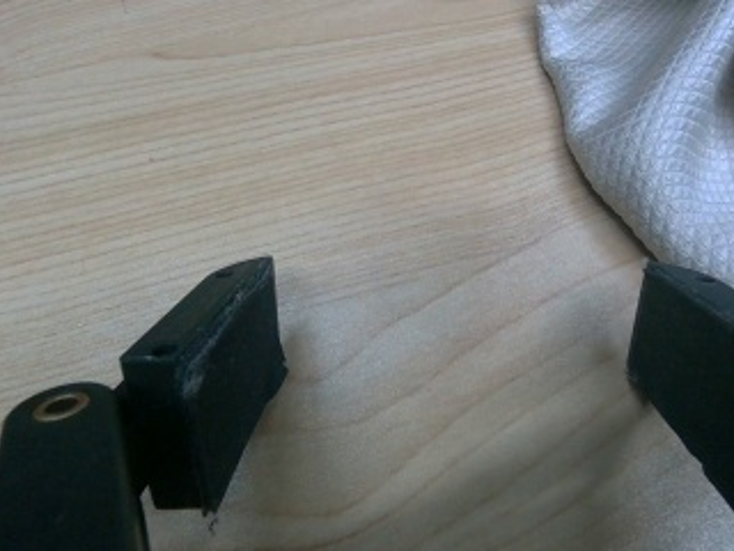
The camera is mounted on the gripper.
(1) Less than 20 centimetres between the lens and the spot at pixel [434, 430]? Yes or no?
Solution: Yes.
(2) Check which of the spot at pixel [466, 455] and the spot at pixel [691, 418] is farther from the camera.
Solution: The spot at pixel [466, 455].
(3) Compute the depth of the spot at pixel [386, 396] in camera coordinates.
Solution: Roughly 9.9 centimetres.
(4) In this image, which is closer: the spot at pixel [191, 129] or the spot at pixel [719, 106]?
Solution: The spot at pixel [719, 106].
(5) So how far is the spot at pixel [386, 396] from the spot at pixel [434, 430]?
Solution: Roughly 1.2 centimetres.
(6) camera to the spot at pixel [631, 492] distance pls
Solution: Roughly 8.7 centimetres.
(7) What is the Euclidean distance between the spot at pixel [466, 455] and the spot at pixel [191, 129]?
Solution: Roughly 10.7 centimetres.
